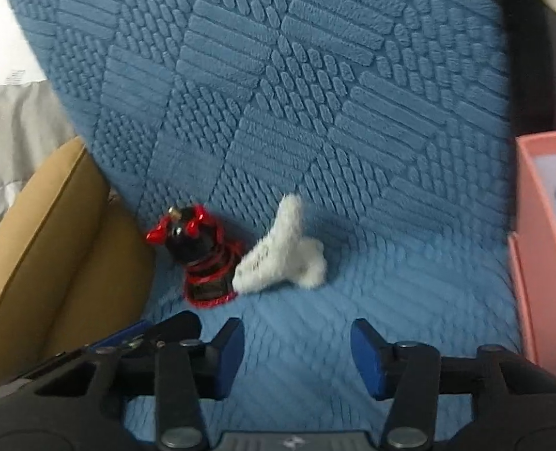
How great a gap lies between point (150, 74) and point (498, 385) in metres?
0.282

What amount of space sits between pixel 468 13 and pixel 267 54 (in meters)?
0.126

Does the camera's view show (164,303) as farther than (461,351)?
Yes

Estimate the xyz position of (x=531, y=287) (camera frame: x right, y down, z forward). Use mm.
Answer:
(156, 38, 193)

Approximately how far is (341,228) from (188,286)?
158 mm

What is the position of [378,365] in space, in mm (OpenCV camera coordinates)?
(26, 37, 93)

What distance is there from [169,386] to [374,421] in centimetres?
19.6

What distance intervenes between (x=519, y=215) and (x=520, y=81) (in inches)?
3.53

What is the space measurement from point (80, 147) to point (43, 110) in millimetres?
261

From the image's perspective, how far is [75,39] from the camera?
0.821ft

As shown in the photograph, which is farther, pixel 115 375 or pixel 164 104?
pixel 164 104

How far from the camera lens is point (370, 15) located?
188 mm

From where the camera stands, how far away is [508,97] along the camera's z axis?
0.617 feet

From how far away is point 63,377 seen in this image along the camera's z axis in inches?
2.79

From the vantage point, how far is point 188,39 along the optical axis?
23.1 centimetres

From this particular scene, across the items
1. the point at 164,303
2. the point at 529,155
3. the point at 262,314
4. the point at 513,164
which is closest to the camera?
the point at 529,155

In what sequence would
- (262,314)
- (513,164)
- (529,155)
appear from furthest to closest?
(262,314) > (513,164) > (529,155)

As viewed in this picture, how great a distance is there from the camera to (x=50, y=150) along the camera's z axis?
0.479 m

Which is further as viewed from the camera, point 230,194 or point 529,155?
point 230,194

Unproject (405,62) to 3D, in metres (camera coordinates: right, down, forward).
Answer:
(0.075, -0.097, 0.201)

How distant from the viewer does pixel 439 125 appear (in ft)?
0.725

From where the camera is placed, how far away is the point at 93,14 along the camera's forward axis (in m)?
0.230

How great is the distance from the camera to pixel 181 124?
290 mm
